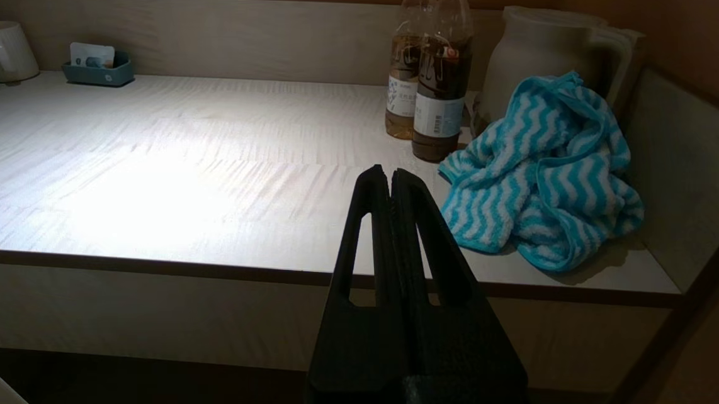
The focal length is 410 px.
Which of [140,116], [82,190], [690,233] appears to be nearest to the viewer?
[690,233]

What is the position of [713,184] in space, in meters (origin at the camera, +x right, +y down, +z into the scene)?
(0.311, -0.015, 0.353)

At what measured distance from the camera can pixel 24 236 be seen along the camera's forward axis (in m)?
0.43

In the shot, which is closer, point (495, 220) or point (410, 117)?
point (495, 220)

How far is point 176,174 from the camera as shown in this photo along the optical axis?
53.6 cm

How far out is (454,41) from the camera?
0.49 m

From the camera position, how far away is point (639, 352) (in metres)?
0.43

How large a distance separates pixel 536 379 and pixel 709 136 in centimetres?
30.5

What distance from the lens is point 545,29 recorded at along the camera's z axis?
474 millimetres

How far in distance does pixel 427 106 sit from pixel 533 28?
0.505ft

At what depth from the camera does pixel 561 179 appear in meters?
0.40

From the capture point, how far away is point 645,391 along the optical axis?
1.488 feet

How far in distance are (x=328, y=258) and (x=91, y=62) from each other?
0.72 m

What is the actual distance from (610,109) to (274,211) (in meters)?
0.41

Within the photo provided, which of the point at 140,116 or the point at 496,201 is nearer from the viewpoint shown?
the point at 496,201

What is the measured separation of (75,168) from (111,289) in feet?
0.71

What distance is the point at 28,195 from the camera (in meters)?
0.49

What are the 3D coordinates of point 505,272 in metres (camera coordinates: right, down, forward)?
(0.144, 0.070, 0.400)

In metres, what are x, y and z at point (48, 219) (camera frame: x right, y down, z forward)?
(-0.349, 0.020, 0.451)

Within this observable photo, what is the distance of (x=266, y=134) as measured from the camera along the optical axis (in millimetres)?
639

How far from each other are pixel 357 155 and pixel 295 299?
0.25 m

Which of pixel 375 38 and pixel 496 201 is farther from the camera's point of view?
pixel 375 38

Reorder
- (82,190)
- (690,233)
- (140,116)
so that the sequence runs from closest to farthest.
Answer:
(690,233), (82,190), (140,116)
